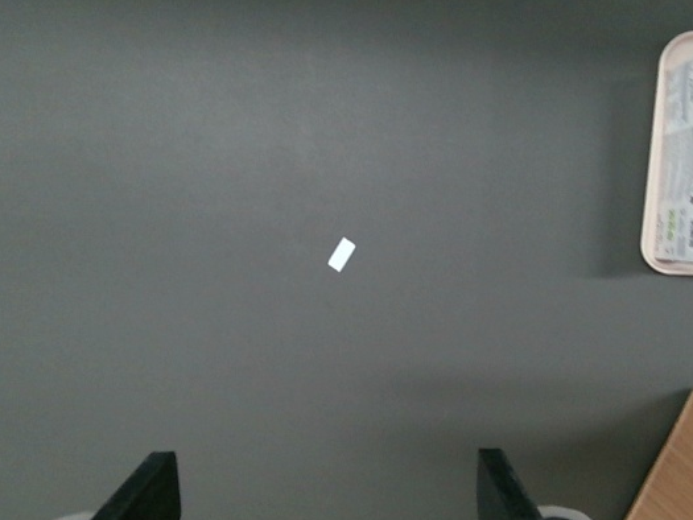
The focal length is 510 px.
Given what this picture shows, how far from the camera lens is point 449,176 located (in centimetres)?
59.6

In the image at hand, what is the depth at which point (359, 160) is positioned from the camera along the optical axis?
0.601 meters

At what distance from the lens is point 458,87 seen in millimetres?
589

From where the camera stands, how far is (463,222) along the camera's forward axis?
598mm

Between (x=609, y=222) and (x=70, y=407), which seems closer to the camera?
(x=609, y=222)

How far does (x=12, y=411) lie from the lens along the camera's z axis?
653mm

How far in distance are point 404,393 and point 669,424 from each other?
323 millimetres

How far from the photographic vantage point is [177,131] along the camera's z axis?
0.614m

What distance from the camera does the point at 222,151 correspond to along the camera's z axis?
2.007 ft

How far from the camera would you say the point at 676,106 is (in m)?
0.550

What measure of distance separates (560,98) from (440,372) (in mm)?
346

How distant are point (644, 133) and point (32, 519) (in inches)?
35.33

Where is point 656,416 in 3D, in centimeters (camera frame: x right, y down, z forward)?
(37.6, 18.9, 59.5)

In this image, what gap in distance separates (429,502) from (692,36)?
62.0 centimetres

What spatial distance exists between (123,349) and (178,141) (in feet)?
0.862

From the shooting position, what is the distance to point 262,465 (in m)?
0.634

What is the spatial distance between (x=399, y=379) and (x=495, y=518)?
504 millimetres

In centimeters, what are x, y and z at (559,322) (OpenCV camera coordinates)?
(25.3, 7.5, 59.7)

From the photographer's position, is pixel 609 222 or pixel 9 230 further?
pixel 9 230

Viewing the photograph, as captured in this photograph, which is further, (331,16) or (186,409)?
(186,409)

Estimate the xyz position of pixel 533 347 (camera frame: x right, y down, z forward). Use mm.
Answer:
(225, 105, 601)
